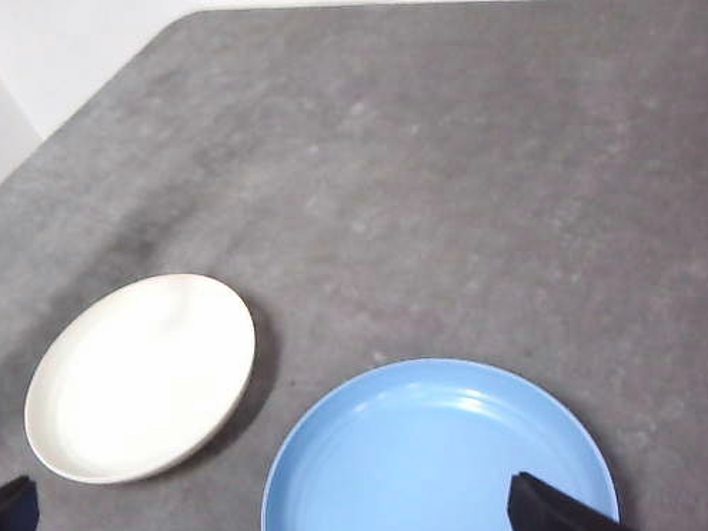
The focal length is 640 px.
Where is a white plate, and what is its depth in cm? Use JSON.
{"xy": [142, 378], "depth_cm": 53.9}
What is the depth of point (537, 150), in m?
0.551
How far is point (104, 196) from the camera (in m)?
0.736
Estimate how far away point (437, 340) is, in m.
0.467
